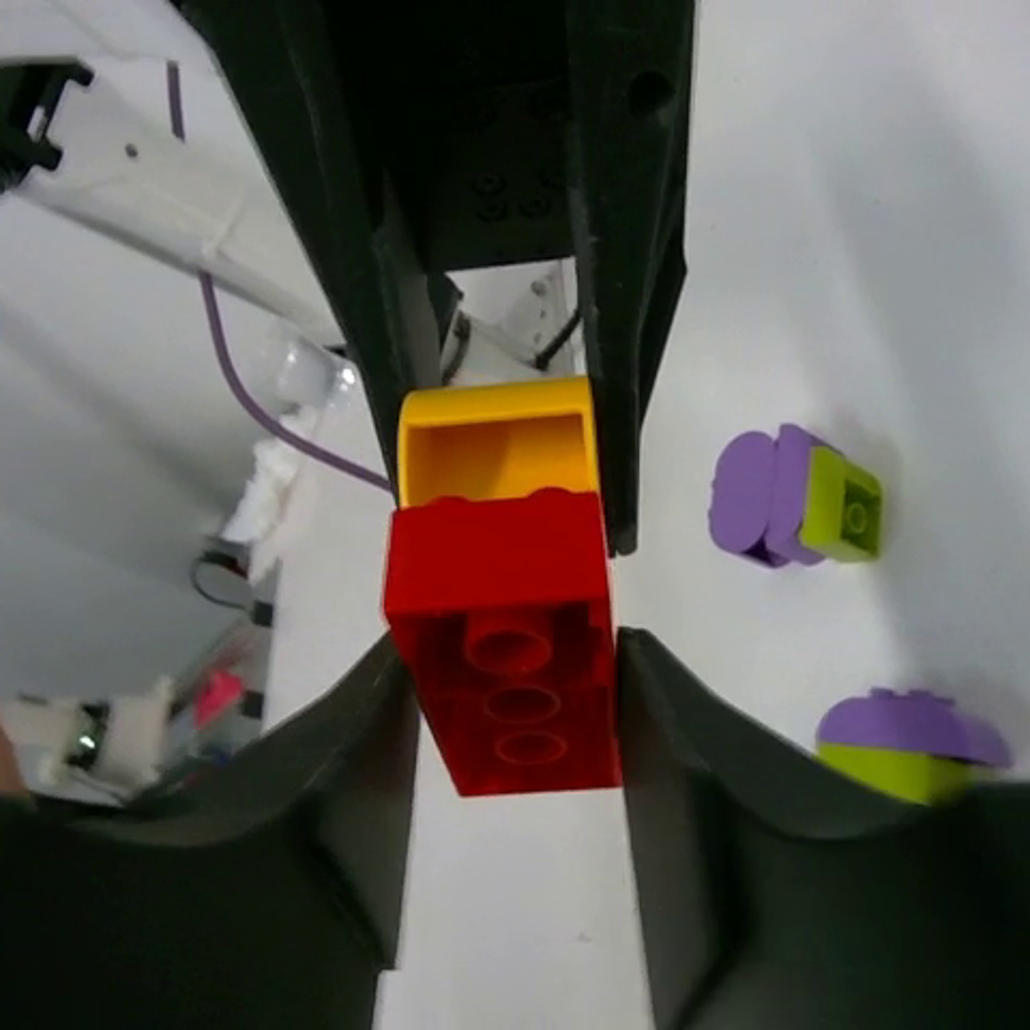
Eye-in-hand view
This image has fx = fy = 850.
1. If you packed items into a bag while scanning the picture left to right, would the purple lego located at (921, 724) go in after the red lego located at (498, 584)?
Yes.
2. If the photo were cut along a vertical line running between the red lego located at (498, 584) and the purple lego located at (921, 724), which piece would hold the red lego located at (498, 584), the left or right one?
Left.
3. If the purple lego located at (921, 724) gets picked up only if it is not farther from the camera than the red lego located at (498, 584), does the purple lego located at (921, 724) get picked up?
No.
